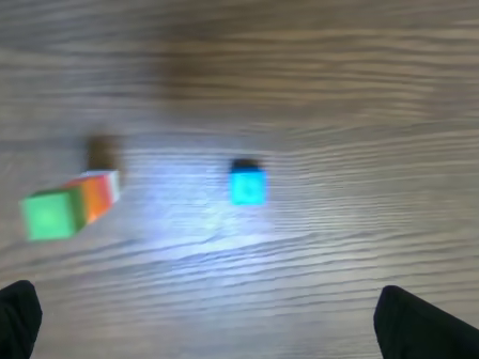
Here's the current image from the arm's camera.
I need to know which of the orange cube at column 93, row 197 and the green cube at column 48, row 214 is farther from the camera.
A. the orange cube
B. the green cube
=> A
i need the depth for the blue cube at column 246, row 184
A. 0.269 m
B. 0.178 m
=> A
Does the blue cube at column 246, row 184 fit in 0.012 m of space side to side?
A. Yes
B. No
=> B
